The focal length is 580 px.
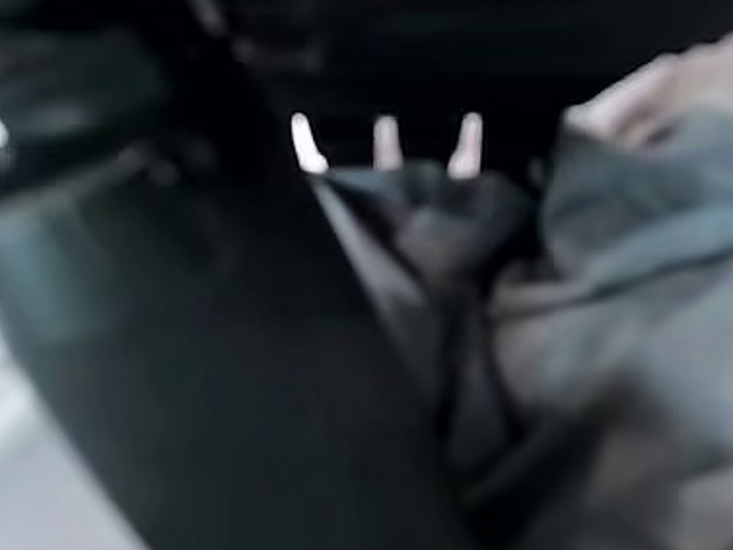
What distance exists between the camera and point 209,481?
0.08m

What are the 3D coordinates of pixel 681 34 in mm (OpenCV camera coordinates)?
(48, -36, 82)

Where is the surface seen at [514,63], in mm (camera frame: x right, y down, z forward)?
(20, -29, 77)

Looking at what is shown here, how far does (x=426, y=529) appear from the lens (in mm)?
113

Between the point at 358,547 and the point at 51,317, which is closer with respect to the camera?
the point at 51,317

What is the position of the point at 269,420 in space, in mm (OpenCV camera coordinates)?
(-12, 18, 77)

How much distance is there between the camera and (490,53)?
7.7 cm

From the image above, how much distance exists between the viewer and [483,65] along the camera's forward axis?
78mm

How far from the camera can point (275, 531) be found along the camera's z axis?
0.276 feet

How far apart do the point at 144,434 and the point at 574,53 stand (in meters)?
0.08

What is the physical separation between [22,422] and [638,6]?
190mm

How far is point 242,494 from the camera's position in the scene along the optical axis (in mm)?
80

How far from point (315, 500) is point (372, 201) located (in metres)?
0.09

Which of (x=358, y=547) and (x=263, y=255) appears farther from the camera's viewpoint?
(x=358, y=547)

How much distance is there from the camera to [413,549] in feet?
0.37

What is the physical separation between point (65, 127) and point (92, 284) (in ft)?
0.06

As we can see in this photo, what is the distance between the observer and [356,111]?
0.306 feet

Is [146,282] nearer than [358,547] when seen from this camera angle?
Yes

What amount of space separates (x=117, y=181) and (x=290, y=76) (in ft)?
0.09

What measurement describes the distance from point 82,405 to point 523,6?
0.07m

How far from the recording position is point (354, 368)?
0.08 metres
